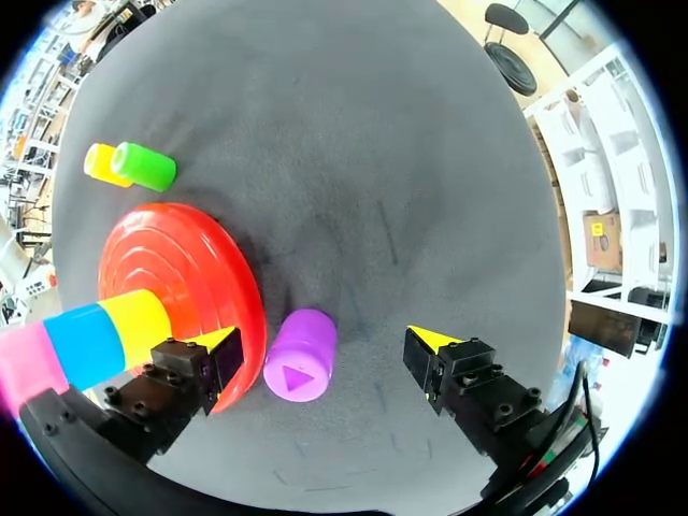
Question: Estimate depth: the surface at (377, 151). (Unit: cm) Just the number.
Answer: 13.8

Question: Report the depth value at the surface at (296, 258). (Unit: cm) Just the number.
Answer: 14.1

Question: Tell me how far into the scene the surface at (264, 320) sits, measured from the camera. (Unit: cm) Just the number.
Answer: 14.3

